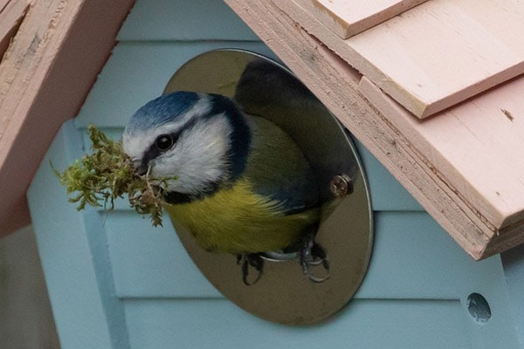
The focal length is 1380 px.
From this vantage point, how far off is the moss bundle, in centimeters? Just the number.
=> 30.0
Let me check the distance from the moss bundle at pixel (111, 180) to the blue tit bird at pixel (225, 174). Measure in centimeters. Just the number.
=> 2.7
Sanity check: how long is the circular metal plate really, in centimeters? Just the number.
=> 6.3
